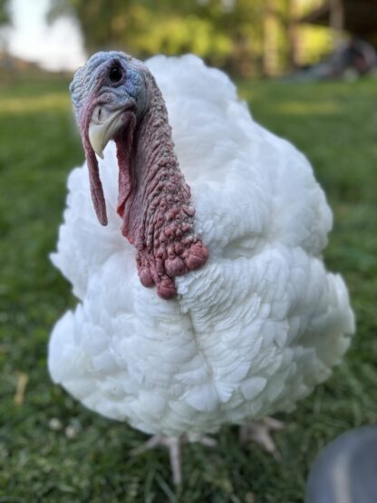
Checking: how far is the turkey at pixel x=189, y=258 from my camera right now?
roughly 111.4 cm
